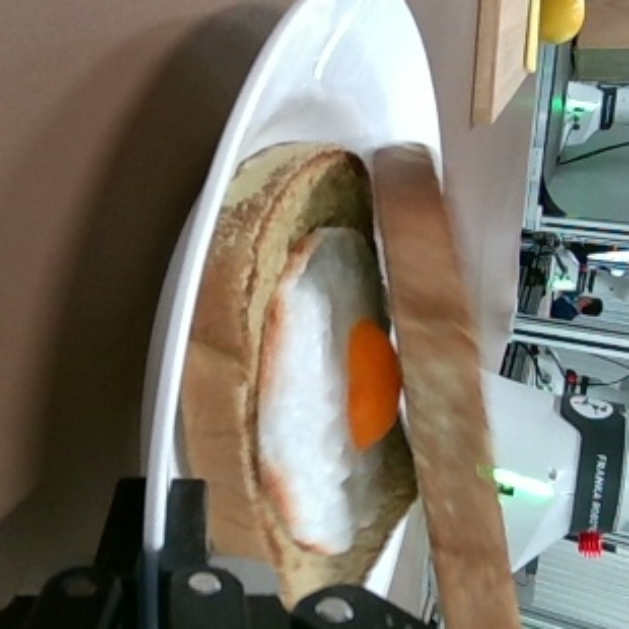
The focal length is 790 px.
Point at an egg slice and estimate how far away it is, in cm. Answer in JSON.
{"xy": [331, 372], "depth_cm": 19.7}
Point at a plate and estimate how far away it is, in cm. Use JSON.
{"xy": [339, 76], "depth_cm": 22.2}
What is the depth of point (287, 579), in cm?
18.5
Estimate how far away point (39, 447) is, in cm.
14.9
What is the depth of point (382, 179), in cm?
20.9
